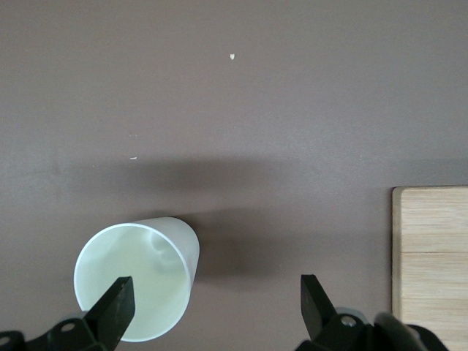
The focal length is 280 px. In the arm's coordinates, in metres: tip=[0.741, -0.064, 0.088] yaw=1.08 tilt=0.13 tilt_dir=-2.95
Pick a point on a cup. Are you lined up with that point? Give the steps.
Cup: at (156, 250)
Going straight down, the gripper lands at: (230, 241)
Gap right in the picture ≈ -0.067 m
Gap up in the picture ≈ -0.009 m
Picture right, in the arm's axes = (cos(yaw), sin(yaw)) = (cos(1.08), sin(1.08)) = (0.471, 0.882)
Picture up, in the arm's axes = (-sin(yaw), cos(yaw)) = (-0.882, 0.471)
Move = gap right × picture right + gap up × picture up = -0.067 × (0.471, 0.882) + (-0.009) × (-0.882, 0.471) = (-0.024, -0.063) m
Goal = tip + move = (0.741, -0.064) + (-0.024, -0.063) = (0.717, -0.127) m
Distance to move = √((-0.024)² + (-0.063)²) = 0.067 m
Lined up (within 0.02 m)? 0.067 ≥ 0.02, so no
